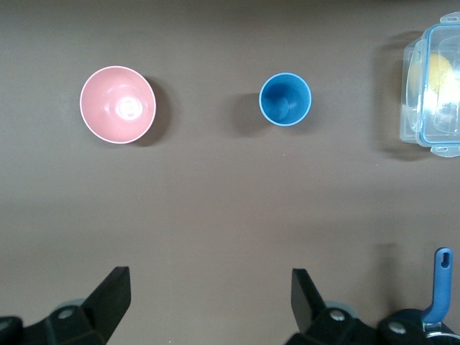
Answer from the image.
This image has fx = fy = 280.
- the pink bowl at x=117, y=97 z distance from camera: 0.526 m
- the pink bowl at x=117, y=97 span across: 0.130 m
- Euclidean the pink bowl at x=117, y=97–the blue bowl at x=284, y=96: 0.318 m
